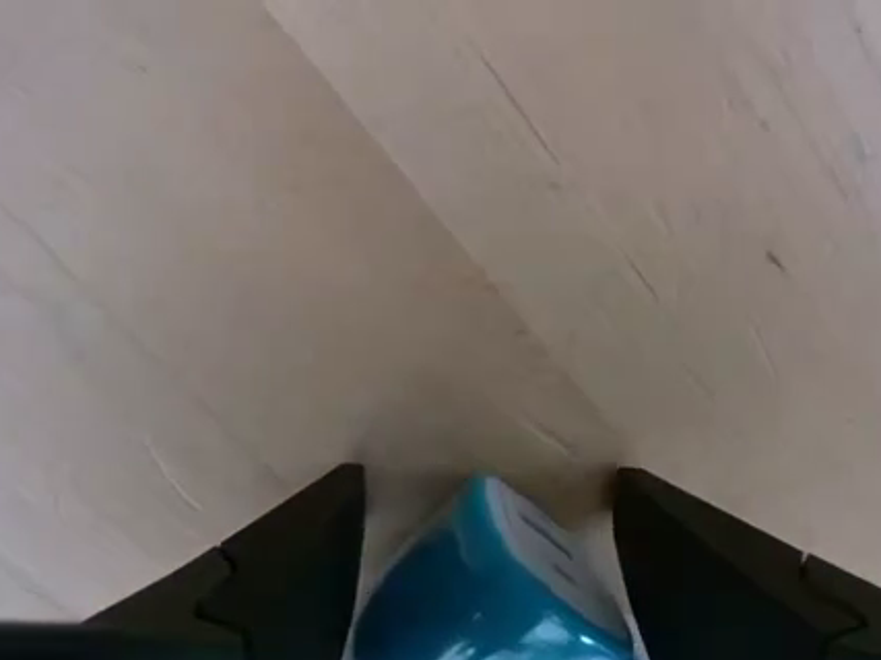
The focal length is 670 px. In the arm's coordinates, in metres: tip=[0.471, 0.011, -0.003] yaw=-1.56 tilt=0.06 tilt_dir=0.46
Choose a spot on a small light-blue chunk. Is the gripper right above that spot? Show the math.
Small light-blue chunk: at (485, 617)
Going straight down, the gripper lands at: (486, 494)
Offset right in the picture ≈ -0.001 m
Offset up in the picture ≈ -0.006 m
Picture right, in the arm's axes = (cos(yaw), sin(yaw)) = (cos(-1.56), sin(-1.56)) = (0.011, -1.000)
Picture up, in the arm's axes = (-sin(yaw), cos(yaw)) = (1.000, 0.011)
Move = offset right × picture right + offset up × picture up = -0.001 × (0.011, -1.000) + (-0.006) × (1.000, 0.011) = (-0.006, 0.001) m
Goal = tip + move = (0.471, 0.011) + (-0.006, 0.001) = (0.465, 0.012) m
Distance to move = √((-0.006)² + 0.001²) = 0.006 m
Lined up (within 0.02 m)? 0.006 < 0.02, so yes
